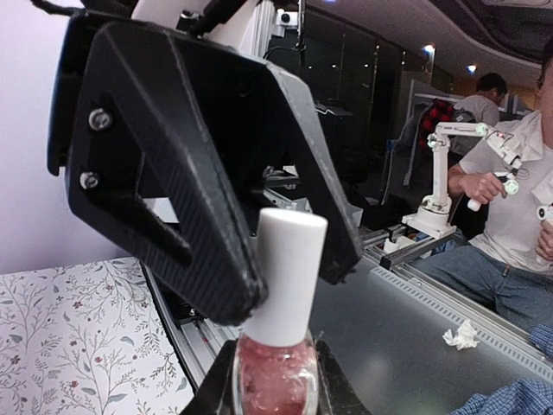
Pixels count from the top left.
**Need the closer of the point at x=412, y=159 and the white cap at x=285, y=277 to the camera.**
Closer: the white cap at x=285, y=277

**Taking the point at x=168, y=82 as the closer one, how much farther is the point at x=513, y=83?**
3.553 metres farther.

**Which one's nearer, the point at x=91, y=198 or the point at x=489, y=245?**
That's the point at x=91, y=198.

